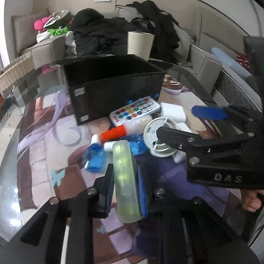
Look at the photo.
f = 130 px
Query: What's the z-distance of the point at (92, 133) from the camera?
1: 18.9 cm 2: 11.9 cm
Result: 1
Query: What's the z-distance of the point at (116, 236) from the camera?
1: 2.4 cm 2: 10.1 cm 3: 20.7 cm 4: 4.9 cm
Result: 2
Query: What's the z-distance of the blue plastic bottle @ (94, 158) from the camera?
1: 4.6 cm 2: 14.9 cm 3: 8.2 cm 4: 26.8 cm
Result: 2
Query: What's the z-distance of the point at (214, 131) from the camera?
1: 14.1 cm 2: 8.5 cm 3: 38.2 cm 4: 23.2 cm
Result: 4
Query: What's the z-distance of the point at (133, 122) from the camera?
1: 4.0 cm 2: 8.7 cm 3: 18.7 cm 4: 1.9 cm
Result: 3
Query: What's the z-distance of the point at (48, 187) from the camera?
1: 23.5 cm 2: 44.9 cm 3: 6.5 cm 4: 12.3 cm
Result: 4
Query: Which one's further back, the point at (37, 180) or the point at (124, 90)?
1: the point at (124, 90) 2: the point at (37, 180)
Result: 1
